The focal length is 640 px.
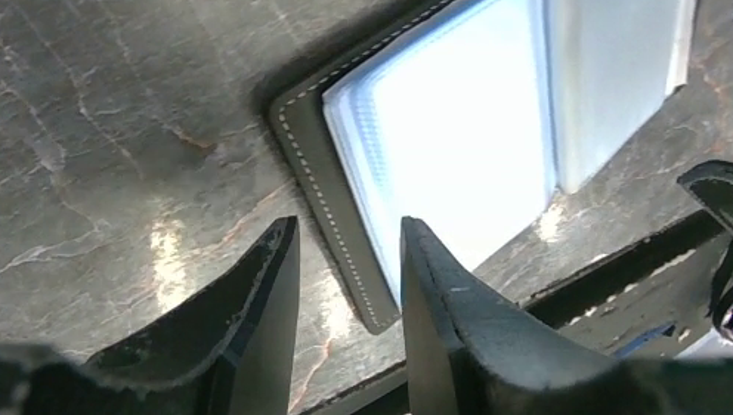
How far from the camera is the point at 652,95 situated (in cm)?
22.5

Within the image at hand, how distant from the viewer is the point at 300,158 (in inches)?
5.98

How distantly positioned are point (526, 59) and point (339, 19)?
58mm

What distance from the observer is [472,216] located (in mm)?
198

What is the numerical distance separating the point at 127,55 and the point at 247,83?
0.027 meters

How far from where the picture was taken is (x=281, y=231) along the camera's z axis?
0.133 m

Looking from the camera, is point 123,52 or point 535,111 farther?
point 535,111

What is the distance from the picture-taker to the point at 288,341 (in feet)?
0.372

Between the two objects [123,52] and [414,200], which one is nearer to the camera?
[123,52]

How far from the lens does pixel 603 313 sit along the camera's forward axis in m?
0.338

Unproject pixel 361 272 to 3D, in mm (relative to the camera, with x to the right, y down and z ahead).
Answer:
(-2, 18, 188)

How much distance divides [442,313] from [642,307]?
0.318 metres

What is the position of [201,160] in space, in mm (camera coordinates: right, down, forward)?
(-36, -11, 140)

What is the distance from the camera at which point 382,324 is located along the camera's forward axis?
21.1 cm

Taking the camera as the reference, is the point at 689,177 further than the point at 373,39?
Yes

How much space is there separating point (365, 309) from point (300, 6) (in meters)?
0.101

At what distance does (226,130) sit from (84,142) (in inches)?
1.18

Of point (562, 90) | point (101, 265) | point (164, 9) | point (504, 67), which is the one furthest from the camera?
point (562, 90)

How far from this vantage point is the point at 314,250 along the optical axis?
0.178 meters

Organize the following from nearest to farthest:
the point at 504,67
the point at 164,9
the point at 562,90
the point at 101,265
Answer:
the point at 164,9, the point at 101,265, the point at 504,67, the point at 562,90

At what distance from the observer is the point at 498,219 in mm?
209

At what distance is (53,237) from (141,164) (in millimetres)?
22

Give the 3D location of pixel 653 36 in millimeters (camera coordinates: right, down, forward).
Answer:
(93, -56, 204)
